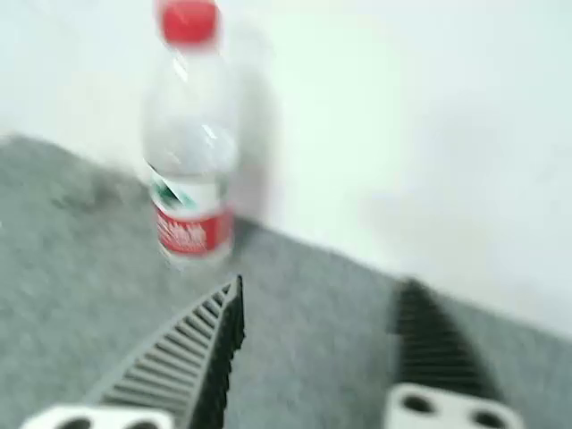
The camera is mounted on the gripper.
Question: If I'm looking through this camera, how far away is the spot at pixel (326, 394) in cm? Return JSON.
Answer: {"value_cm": 26}

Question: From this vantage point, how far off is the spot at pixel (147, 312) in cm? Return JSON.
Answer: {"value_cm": 26}

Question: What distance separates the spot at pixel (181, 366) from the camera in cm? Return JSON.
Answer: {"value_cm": 9}

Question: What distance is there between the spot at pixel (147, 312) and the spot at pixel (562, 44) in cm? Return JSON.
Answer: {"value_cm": 28}

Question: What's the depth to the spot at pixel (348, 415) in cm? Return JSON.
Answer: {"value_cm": 26}

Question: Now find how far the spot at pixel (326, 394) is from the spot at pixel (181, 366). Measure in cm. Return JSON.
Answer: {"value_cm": 20}

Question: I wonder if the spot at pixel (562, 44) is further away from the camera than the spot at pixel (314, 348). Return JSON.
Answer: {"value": false}

